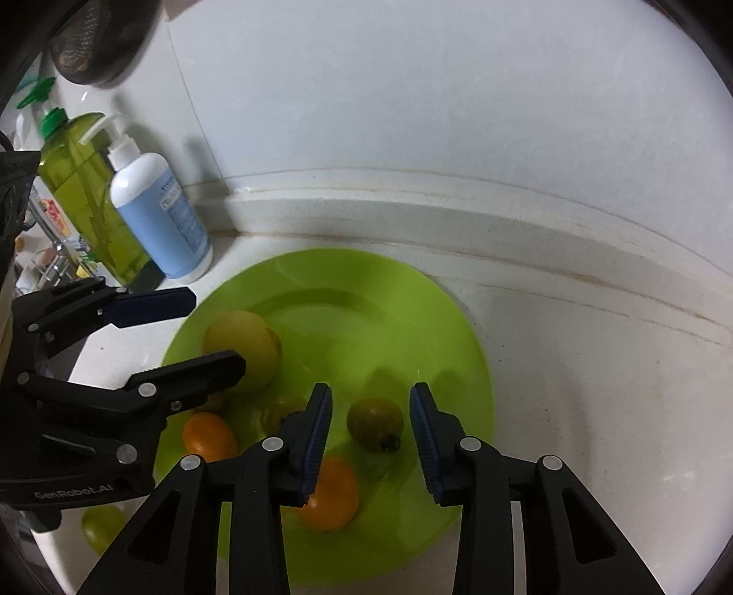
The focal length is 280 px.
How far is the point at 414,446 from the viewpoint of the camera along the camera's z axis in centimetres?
13.5

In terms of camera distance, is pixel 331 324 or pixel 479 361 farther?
pixel 331 324

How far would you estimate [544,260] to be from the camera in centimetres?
19.5

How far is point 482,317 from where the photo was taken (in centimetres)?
18.5

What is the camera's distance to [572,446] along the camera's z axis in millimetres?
125

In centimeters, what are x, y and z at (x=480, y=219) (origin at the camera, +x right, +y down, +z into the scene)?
(8.1, -7.0, 18.8)

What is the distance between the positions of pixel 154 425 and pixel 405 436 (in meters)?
0.119

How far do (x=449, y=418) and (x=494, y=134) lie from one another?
170 millimetres

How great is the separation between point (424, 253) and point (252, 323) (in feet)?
0.471

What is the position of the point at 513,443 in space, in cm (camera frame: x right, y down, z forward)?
(8.2, 7.4, 13.5)

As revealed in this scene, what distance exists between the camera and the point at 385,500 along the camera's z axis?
0.388ft

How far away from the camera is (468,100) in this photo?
0.130 metres

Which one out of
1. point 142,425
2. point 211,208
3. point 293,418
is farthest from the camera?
point 211,208

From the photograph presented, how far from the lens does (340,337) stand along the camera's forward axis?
182 millimetres

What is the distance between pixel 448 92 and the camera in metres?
0.129

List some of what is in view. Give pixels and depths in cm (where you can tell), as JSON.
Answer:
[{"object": "large yellow-green fruit", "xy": [243, 348]}, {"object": "green bottle", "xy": [87, 197]}, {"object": "lime-green plate", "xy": [440, 321], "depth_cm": 16.5}, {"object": "green fruit", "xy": [101, 527]}, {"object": "blue pump bottle", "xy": [161, 215], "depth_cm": 17.5}, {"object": "small green tomato", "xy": [374, 424], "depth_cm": 12.7}]

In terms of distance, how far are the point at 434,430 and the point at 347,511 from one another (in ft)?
0.205

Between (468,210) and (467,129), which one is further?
(468,210)
